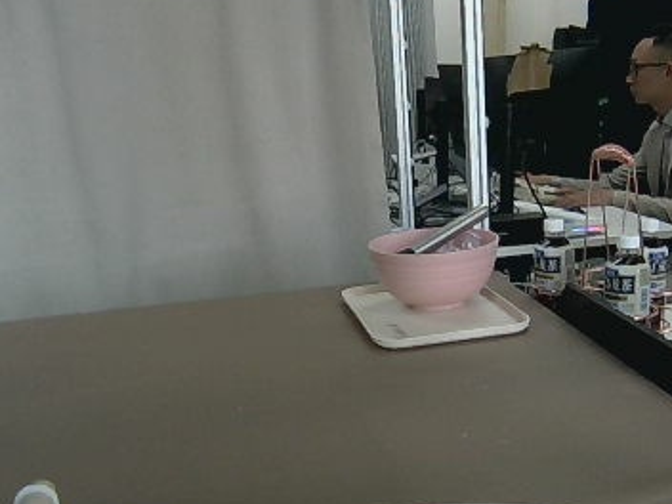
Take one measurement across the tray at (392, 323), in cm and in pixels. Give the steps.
Real span ≈ 24.9 cm
Opposite edges: (356, 316), (527, 316)
Apparent span = 527 - 356 = 171 px
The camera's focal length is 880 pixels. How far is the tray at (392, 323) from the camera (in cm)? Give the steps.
Distance = focal length · real span / apparent span = 880 · 24.9 / 171 = 128.1 cm
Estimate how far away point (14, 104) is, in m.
1.91
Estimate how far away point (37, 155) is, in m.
1.93
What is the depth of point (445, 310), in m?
1.29
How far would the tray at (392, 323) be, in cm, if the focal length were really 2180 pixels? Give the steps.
Distance = focal length · real span / apparent span = 2180 · 24.9 / 171 = 317.4 cm
